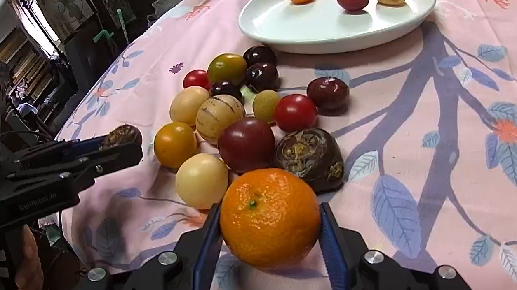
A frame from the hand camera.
What is the camera-frame offset (left/right, up/down, forward/back) of the small orange mandarin at 269,210 relative to the white plate at 317,26?
Answer:
left: 56 millimeters, down: 169 millimeters, back: 183 millimeters
Considering the gripper fingers open to 96 millimeters, is the small orange mandarin too wide to fit between them? (Y/N)
Answer:
N
